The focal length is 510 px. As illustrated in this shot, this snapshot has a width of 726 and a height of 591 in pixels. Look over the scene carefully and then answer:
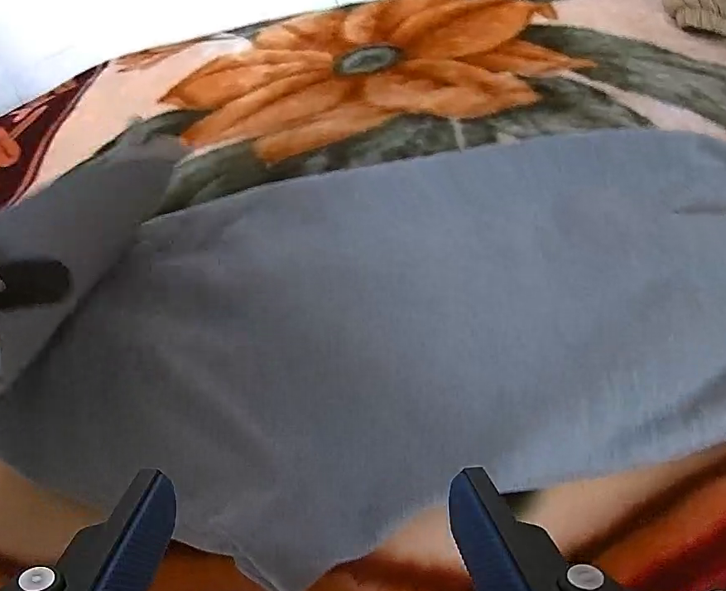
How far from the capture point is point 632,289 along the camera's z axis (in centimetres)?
20.0

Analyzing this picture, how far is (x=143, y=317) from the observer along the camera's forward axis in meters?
0.244

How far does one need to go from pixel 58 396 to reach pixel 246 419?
10.7 cm

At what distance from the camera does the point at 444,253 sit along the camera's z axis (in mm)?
236

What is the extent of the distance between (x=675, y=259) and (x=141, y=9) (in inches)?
35.74

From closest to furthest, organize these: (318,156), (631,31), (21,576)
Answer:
(21,576)
(318,156)
(631,31)

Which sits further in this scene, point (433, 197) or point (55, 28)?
point (55, 28)

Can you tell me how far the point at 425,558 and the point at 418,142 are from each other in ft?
0.871

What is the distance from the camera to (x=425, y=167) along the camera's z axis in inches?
10.80

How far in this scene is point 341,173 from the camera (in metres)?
0.286

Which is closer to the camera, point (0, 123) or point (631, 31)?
point (631, 31)

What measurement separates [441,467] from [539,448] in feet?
0.118

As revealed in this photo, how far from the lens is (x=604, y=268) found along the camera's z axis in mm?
210

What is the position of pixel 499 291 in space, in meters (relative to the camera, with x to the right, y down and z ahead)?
(0.059, -0.002, 0.216)

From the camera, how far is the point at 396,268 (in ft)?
0.774

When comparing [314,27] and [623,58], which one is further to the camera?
[314,27]

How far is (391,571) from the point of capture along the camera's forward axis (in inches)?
6.64

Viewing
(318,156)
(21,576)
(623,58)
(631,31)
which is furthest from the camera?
(631,31)

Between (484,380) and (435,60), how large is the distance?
1.424ft

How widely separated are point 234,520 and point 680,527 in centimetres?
17.3

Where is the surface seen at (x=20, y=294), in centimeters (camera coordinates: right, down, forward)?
(-13.1, -0.3, 16.5)

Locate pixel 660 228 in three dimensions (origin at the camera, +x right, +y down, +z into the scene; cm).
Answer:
(14.2, -3.5, 21.3)

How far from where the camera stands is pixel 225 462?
19.4 cm
